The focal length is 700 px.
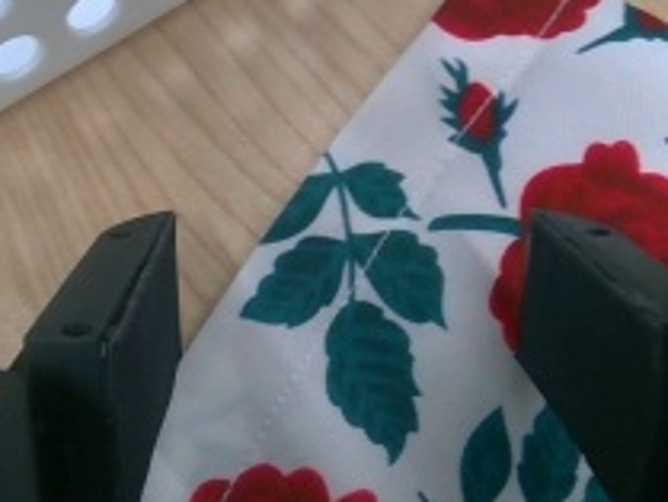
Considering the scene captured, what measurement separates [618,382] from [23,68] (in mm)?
95

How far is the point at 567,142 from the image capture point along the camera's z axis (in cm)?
12.4

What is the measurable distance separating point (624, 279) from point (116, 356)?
0.055m

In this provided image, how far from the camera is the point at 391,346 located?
0.112 meters

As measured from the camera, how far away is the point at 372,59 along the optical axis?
0.125m

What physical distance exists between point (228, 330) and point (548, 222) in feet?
0.166

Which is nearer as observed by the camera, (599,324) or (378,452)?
(599,324)

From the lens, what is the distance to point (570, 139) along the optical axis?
0.407 ft

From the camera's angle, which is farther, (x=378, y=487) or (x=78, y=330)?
(x=378, y=487)

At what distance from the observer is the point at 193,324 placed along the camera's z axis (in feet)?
0.360

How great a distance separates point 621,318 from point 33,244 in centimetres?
8.7

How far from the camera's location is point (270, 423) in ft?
0.350

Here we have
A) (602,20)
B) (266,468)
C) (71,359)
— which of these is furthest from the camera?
(602,20)

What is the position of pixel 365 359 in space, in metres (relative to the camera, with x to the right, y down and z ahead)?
(0.005, 0.017, 0.111)

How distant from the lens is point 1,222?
4.38 inches

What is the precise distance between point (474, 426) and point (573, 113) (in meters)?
0.058

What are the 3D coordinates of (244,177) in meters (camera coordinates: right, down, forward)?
(-0.015, -0.013, 0.117)

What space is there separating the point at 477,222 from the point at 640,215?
1.11 inches

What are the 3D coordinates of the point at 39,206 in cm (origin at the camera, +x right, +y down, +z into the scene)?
(-4.9, -0.7, 11.3)

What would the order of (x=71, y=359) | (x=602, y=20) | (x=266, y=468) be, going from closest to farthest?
1. (x=71, y=359)
2. (x=266, y=468)
3. (x=602, y=20)

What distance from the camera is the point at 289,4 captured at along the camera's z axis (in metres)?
0.127

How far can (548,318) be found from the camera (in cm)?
9.0

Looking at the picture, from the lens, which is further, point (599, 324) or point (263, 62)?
point (263, 62)
